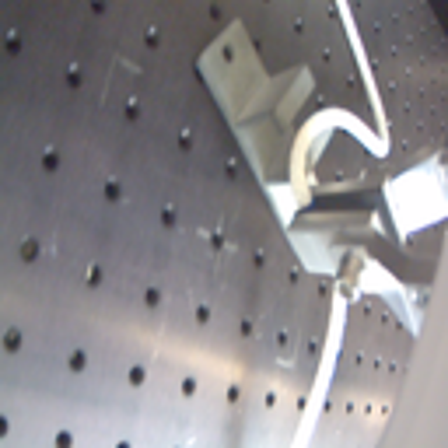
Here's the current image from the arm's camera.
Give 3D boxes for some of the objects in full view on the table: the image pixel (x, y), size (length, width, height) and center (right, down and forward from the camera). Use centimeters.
metal bracket: [260, 110]; [7.3, 3.0, 2.8]; [2.4, -3.5, 16.1] cm

